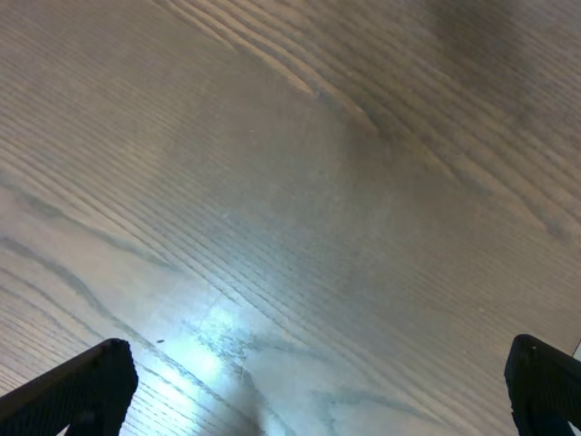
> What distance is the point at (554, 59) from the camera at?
12.3 inches
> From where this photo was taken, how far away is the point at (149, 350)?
13.0 inches
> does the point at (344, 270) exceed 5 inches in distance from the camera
yep
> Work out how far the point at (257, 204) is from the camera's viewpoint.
12.8 inches
